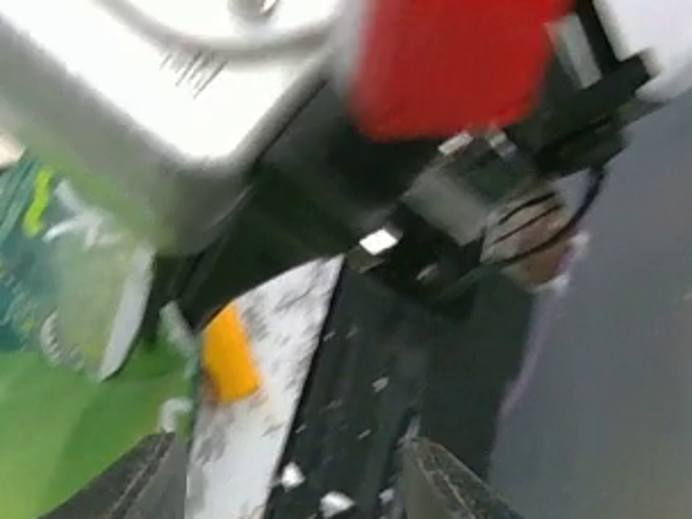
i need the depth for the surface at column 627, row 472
552 mm from the camera.

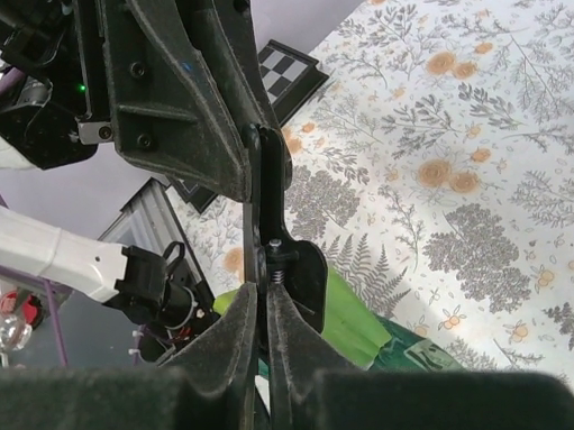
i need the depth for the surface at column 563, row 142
488 mm from the camera.

